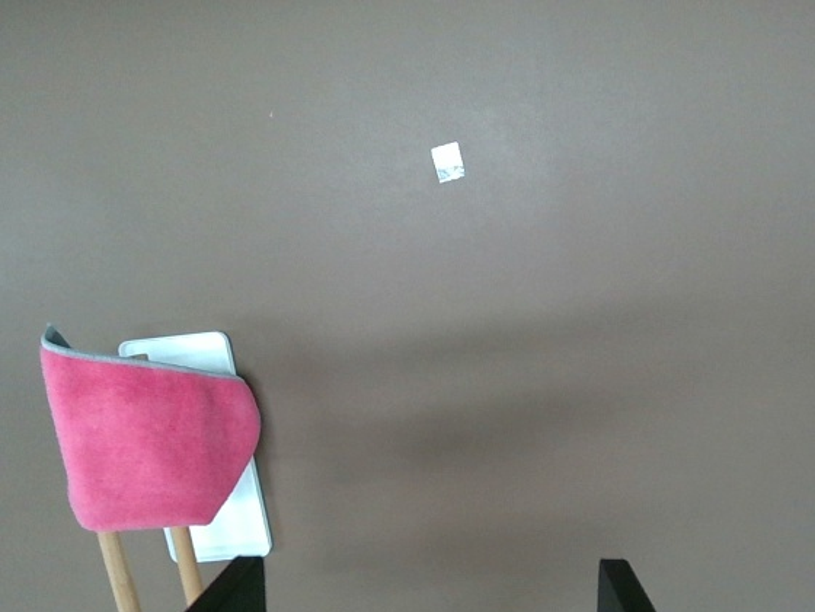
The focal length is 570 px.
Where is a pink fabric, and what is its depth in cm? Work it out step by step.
Position in the image: (156, 437)
Opposite edges: (56, 425), (240, 472)
Size in pixels = √((240 − 56)² + (472 − 425)²) = 190 px
Actual size ≈ 14.8 cm
Depth = focal length × actual size ÷ size in pixels = 570 × 14.8 ÷ 190 = 44.4 cm
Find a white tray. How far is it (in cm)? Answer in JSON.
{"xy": [237, 532], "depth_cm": 58.4}
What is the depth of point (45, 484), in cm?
58.1
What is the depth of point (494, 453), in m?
0.566
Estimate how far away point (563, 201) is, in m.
0.511
